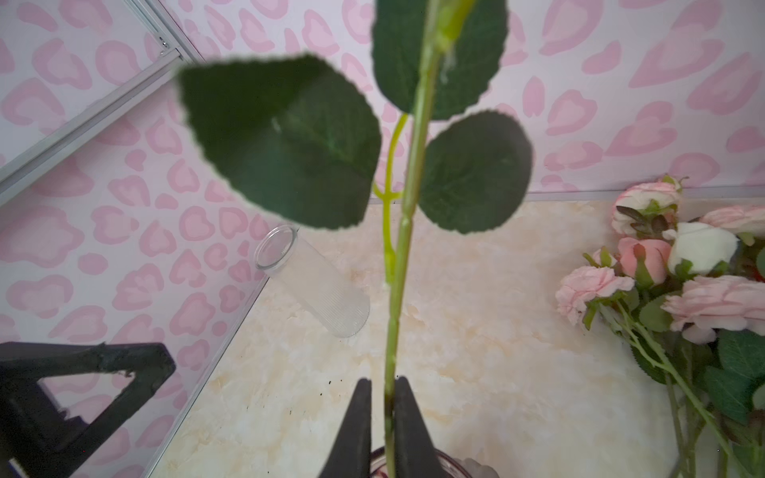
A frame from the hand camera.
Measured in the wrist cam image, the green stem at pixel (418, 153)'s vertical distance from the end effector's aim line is 75 mm up.
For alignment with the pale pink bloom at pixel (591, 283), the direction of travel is right.
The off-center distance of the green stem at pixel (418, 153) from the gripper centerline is 11 mm to the right.
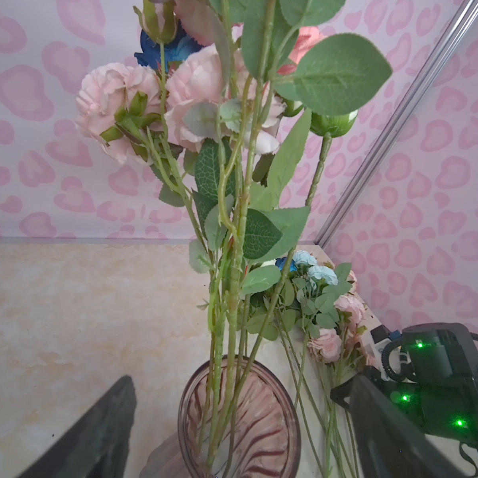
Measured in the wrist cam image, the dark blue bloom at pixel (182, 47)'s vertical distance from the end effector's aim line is 122 mm up.
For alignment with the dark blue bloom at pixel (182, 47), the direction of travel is left.
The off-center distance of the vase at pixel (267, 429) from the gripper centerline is 25 mm to the right.
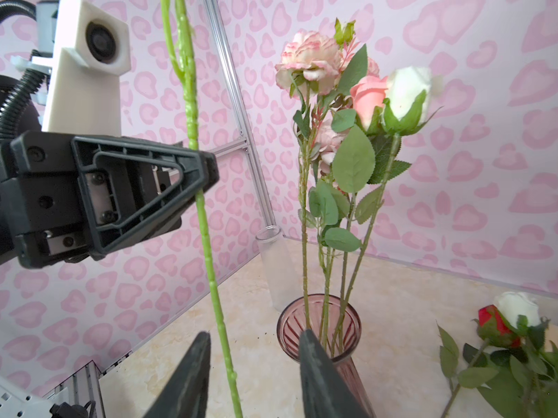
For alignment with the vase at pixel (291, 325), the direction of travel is right.
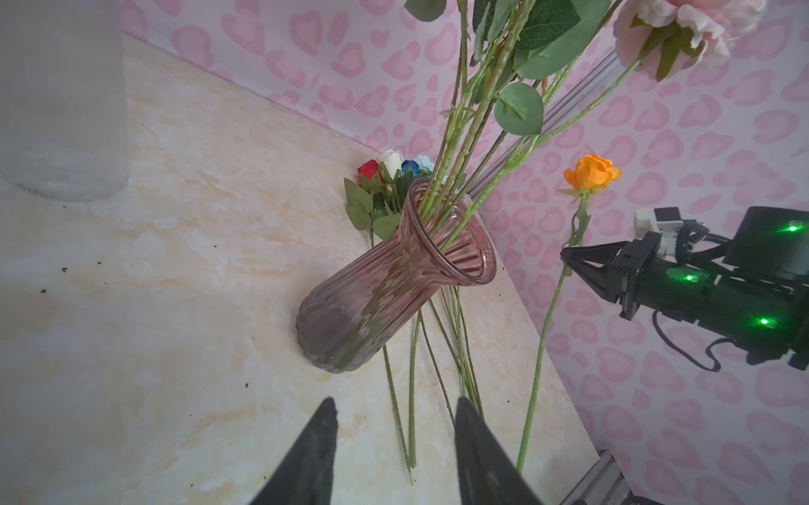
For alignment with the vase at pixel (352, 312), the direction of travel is left.
